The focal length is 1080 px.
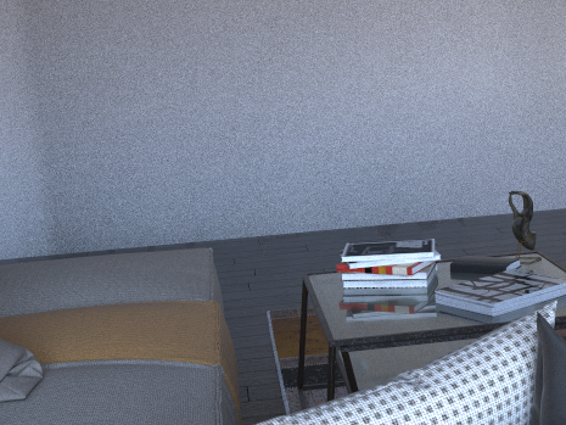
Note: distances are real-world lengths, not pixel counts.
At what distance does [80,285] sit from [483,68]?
3352mm

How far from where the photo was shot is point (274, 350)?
3.93 metres

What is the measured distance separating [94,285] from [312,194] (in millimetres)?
2819

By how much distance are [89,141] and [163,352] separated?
11.6 feet

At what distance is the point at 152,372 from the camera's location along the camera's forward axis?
2.51m

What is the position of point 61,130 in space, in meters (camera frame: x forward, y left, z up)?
(6.05, 1.20, 0.44)

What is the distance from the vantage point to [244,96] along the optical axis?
19.9 ft

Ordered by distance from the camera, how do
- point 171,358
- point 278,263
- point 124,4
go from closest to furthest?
point 171,358
point 278,263
point 124,4

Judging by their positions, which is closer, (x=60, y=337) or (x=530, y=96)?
(x=60, y=337)

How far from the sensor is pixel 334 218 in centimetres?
622

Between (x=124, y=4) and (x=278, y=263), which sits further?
(x=124, y=4)

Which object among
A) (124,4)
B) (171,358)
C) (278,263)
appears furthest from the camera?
(124,4)

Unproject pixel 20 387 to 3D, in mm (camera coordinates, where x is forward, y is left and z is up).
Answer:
(2322, 553, -371)

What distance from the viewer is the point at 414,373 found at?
1372 mm

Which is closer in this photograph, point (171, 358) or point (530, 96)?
point (171, 358)

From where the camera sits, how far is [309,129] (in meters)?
6.13

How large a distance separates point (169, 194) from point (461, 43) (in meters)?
1.86

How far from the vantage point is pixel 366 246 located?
319 cm

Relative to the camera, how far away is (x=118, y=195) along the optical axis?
612 centimetres

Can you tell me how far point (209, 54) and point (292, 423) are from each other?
489 cm

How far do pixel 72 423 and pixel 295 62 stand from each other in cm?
414

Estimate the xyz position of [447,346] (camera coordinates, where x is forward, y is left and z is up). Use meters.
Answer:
(3.17, -0.49, -0.40)

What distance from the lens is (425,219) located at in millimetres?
6257
